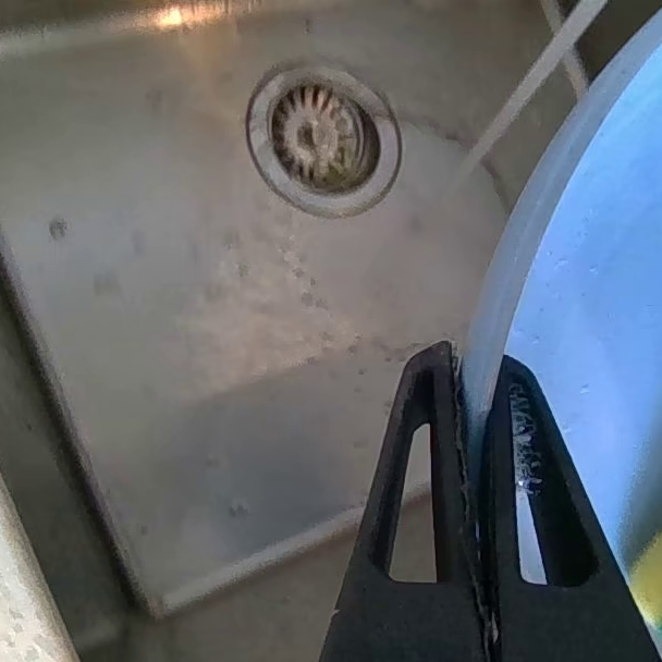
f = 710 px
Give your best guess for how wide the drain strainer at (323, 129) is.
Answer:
Roughly 118 millimeters.
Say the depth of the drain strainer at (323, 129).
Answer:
Close to 527 millimeters.
